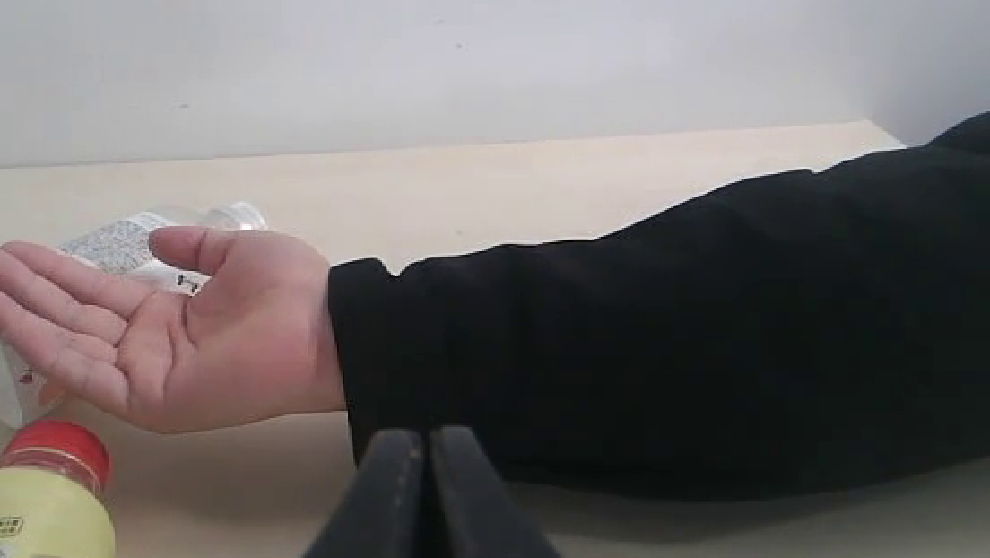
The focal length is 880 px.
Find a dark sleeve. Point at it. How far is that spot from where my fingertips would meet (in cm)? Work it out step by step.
Where the fingertips would meet: pixel (425, 497), depth ≈ 12.0 cm
Dark sleeve: pixel (781, 336), depth ≈ 29.5 cm
Ahead = object depth - fingertip depth = 29.5 - 12.0 = 17.5 cm
Right of the fingertips ≈ 12.0 cm
Down from the fingertips ≈ -0.5 cm
Distance = √(ahead² + right² + down²) = √(17.5² + 12.0² + (-0.5)²) = 21.2 cm
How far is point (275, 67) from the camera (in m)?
0.666
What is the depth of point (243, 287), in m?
0.332
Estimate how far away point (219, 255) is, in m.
0.350
